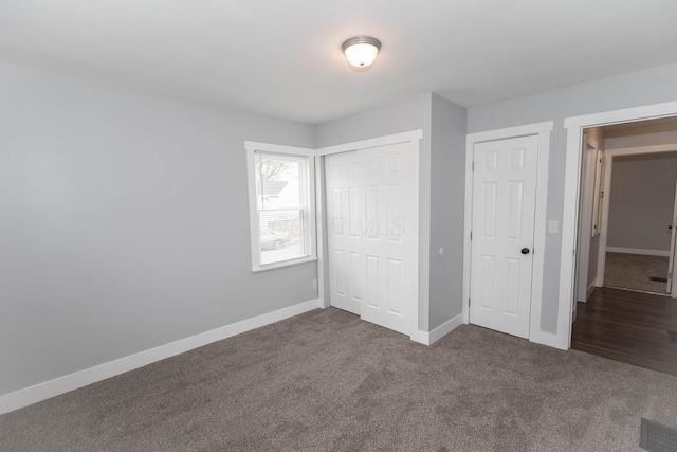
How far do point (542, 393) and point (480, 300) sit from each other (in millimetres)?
1291

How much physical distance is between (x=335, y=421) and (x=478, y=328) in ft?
7.08

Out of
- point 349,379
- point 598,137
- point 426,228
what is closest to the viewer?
point 349,379

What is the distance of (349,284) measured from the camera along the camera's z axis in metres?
4.09

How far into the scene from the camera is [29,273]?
2328 millimetres

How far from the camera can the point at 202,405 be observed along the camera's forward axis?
2.32m

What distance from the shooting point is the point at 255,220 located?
11.8ft

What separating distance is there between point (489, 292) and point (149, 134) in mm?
3803

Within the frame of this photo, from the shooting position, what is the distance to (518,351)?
3.01 metres

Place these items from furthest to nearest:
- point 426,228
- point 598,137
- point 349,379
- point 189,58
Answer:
1. point 598,137
2. point 426,228
3. point 349,379
4. point 189,58

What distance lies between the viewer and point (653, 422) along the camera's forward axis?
2039mm

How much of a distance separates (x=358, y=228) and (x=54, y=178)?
2849 mm

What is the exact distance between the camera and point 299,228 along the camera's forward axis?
418 centimetres

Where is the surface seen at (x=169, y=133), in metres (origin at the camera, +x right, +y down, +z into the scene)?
(-1.59, -0.87, 2.95)

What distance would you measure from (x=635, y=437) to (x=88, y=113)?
446 cm

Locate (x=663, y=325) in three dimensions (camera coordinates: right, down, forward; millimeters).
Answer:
(3646, 1114, 3520)

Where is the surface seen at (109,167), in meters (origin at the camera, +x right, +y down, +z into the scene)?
(-1.93, -0.49, 2.64)

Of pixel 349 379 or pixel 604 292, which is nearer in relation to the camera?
pixel 349 379

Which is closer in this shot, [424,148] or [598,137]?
[424,148]

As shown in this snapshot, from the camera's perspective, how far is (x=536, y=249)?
10.3 ft

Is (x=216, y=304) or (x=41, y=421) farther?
(x=216, y=304)

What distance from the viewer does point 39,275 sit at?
2.37 metres

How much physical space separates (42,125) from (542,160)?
4226mm
